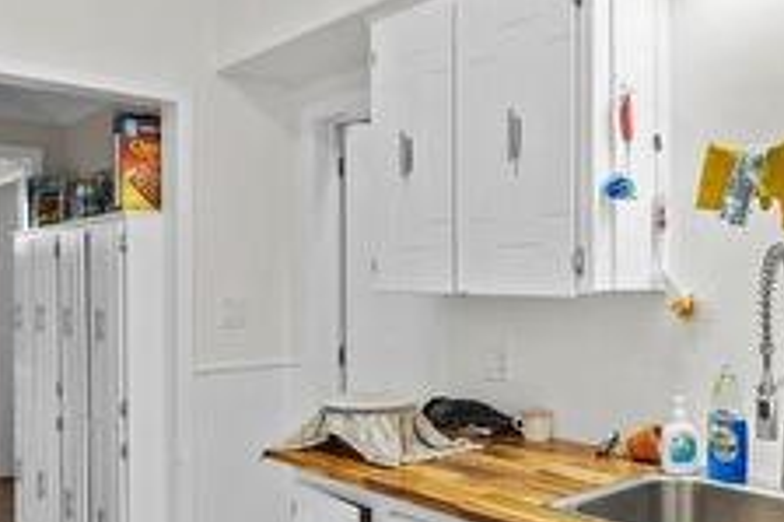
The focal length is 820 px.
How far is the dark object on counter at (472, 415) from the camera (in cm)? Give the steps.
Endpoints: (422, 413), (521, 423)
Physical size ≈ 29.2 cm
Apparent size = sqrt((521 - 422)^2 + (423 - 413)^2) = 100 px
Depth = focal length * physical size / apparent size = 820 * 29.2 / 100 = 239.4 cm
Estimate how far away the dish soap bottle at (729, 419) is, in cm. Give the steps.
Endpoints: (729, 367), (725, 484)
Physical size ≈ 25.4 cm
Apparent size = sqrt((729 - 725)^2 + (484 - 367)^2) = 117 px
Depth = focal length * physical size / apparent size = 820 * 25.4 / 117 = 178.0 cm
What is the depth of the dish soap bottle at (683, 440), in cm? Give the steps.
Endpoints: (680, 395), (680, 476)
Physical size ≈ 18.3 cm
Apparent size = 476 - 395 = 81 px
Depth = focal length * physical size / apparent size = 820 * 18.3 / 81 = 185.3 cm
